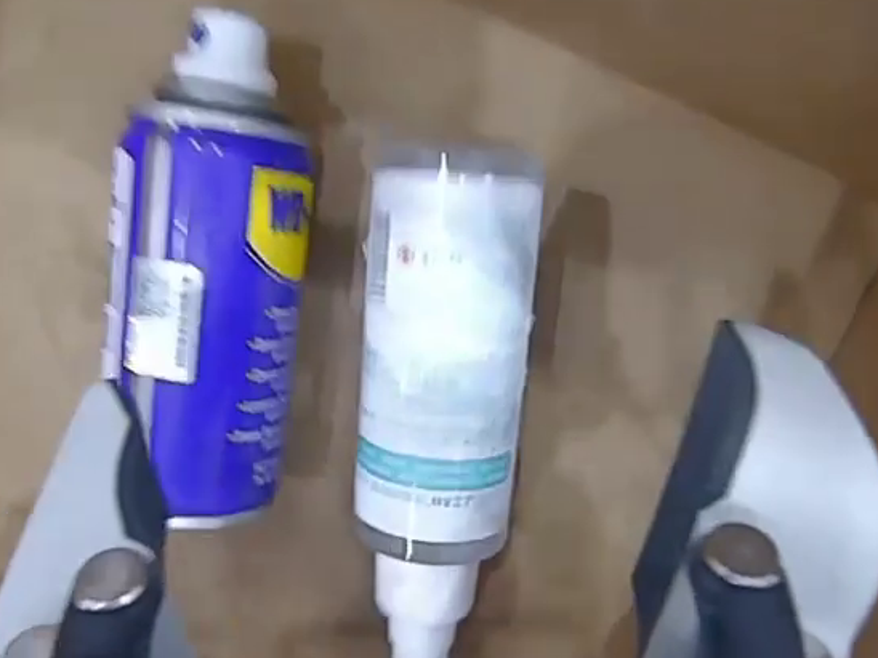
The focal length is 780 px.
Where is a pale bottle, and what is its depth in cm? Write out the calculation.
Position in the image: (447, 356)
Endpoints: (358, 419), (521, 426)
Size in the image = sqrt((521 - 358)^2 + (426 - 419)^2) = 163 px
Physical size ≈ 3.7 cm
Depth = focal length * physical size / size in the image = 780 * 3.7 / 163 = 17.7 cm
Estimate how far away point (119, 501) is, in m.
0.10
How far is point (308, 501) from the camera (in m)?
0.22
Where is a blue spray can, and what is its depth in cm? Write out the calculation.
Position in the image: (212, 320)
Endpoints: (183, 528), (230, 11)
Size in the image = sqrt((230 - 183)^2 + (528 - 11)^2) = 519 px
Physical size ≈ 11.9 cm
Depth = focal length * physical size / size in the image = 780 * 11.9 / 519 = 17.9 cm
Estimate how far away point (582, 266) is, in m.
0.21
